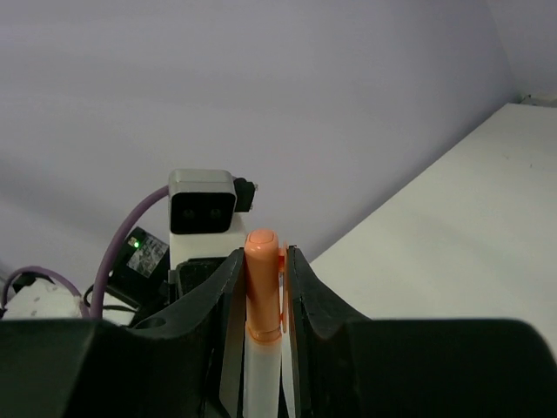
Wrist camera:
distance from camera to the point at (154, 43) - 55 cm
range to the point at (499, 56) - 67 cm
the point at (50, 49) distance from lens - 52 cm
